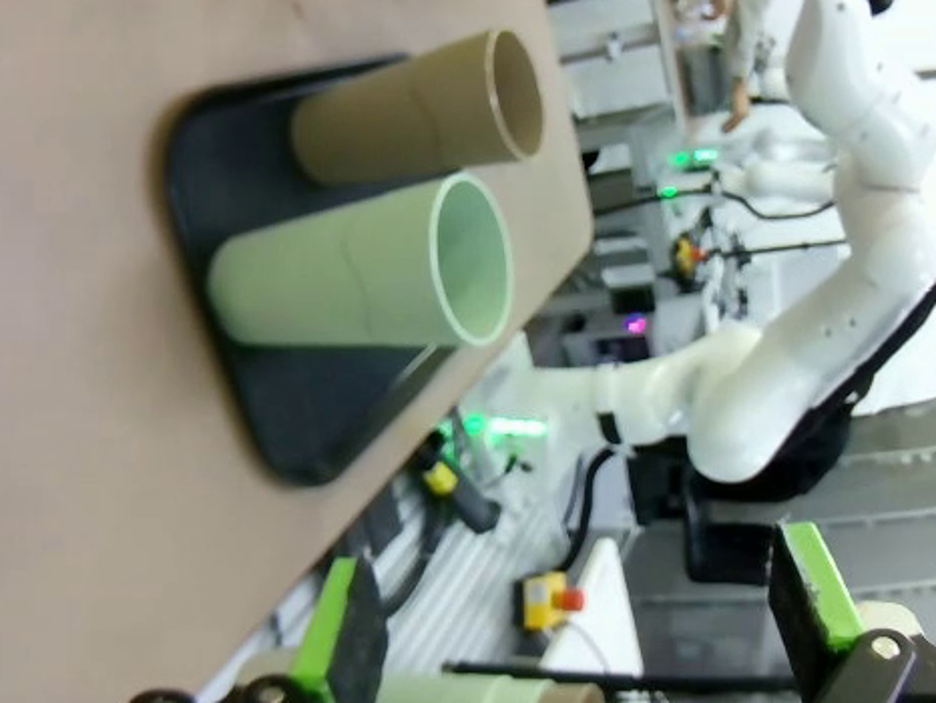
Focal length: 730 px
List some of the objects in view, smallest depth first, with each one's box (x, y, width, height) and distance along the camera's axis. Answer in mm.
light green cup: [207, 173, 307, 174], 325 mm
brown cardboard tube: [291, 30, 253, 155], 406 mm
black tray: [165, 56, 285, 430], 426 mm

